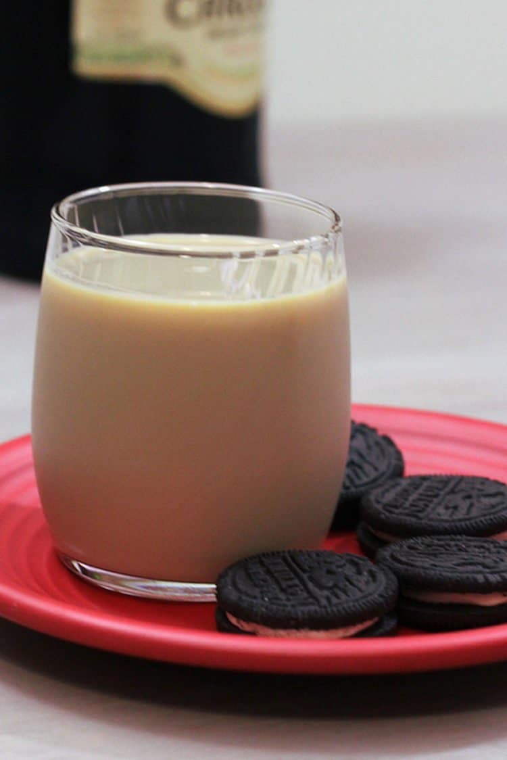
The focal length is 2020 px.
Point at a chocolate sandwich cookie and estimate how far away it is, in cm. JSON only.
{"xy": [307, 596], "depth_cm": 47.7}
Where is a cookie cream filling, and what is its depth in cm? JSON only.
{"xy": [299, 631], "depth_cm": 46.9}
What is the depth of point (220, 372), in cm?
50.8
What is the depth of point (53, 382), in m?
0.531
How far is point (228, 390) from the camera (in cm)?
51.0
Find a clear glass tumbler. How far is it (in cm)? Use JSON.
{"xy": [188, 383], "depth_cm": 50.7}
